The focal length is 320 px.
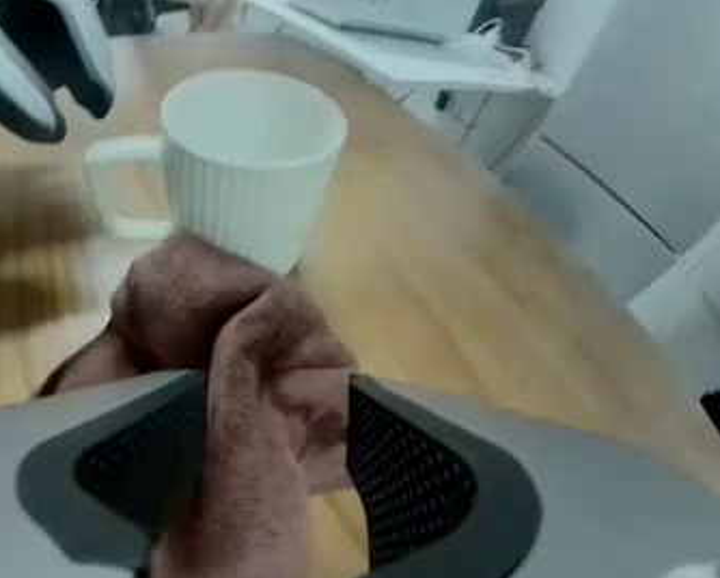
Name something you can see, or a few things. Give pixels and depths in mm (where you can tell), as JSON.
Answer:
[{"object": "cloth", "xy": [231, 402]}, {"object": "mug", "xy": [253, 169], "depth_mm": 120}]

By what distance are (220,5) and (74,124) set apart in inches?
78.76

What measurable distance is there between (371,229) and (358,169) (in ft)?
0.260

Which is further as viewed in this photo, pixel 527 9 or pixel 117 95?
pixel 527 9

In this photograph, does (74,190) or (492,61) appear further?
(492,61)

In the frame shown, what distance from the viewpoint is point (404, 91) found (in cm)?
46.0

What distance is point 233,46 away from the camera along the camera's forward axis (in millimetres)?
394

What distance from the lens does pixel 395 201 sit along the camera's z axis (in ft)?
0.953

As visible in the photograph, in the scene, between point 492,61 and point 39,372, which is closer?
point 39,372

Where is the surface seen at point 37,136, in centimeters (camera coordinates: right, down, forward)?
(-14.8, -6.5, 9.2)

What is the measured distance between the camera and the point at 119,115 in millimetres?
220

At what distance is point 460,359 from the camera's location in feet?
0.731

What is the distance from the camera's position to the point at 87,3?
9.8 centimetres

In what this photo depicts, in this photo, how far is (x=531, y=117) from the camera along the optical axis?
0.898 meters

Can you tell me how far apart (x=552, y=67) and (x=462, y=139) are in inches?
20.77

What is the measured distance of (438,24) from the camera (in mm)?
640

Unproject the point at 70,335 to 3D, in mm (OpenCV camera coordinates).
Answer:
(-142, 31, 125)

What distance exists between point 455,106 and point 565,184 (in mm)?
865
